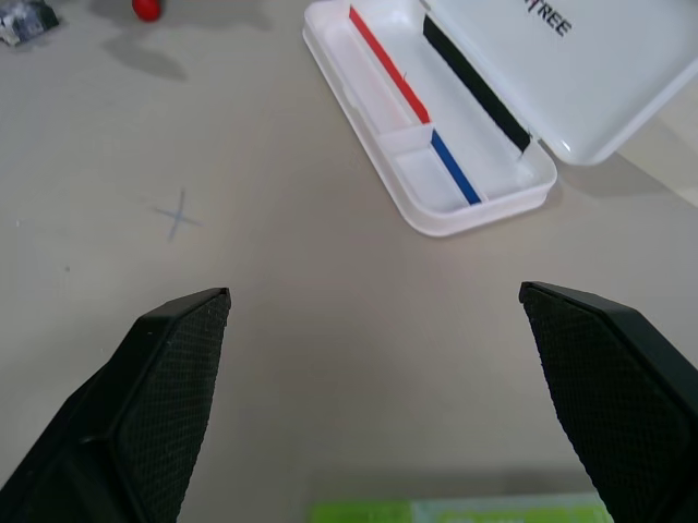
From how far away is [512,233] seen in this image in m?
0.239

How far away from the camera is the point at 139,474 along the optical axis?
2.32 inches

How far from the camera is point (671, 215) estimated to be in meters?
0.252

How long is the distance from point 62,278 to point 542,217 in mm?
257

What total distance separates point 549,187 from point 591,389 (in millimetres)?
195

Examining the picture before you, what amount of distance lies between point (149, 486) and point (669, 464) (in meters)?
0.073

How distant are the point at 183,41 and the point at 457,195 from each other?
0.231 meters

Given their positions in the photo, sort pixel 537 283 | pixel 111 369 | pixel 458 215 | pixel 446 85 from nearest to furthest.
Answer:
pixel 111 369, pixel 537 283, pixel 458 215, pixel 446 85

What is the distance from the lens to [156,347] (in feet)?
0.220

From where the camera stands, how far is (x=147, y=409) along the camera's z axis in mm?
61

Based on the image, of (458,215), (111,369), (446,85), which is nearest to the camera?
(111,369)

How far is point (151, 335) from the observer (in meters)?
0.070

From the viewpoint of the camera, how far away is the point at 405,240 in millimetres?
234

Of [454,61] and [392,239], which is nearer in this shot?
[392,239]

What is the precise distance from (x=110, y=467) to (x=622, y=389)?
0.074m

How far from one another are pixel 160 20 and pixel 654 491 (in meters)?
0.392

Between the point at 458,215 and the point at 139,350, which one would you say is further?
the point at 458,215

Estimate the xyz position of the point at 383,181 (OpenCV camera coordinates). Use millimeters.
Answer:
(24, -47, 256)

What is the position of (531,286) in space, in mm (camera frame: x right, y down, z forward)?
(45, 6, 101)

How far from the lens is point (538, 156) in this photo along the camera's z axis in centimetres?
26.0

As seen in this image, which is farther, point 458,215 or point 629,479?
point 458,215

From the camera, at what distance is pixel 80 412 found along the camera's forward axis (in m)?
0.057

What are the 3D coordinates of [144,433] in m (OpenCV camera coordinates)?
(-0.028, 0.025, 0.060)
